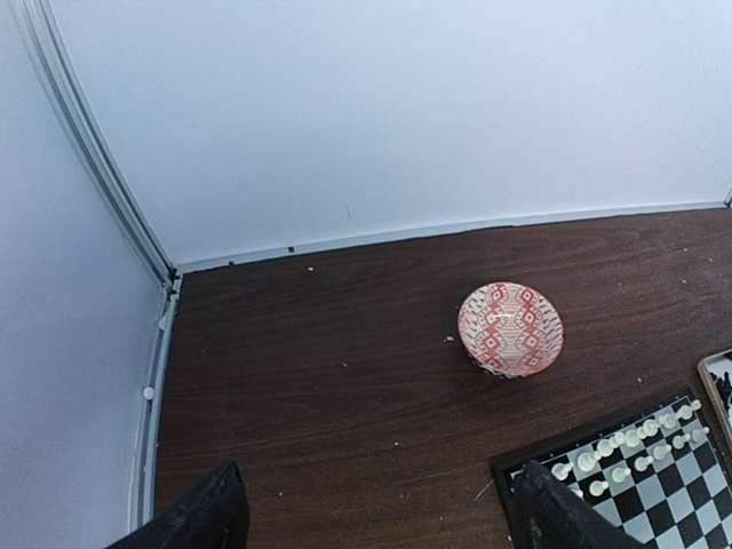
* **deeper of the point at column 133, row 276 and the point at column 166, row 20:** point at column 133, row 276
* **the point at column 101, row 201 or the point at column 380, row 224 in front:** point at column 101, row 201
* **the point at column 549, row 394 vs the point at column 542, row 252 nearer:** point at column 549, row 394
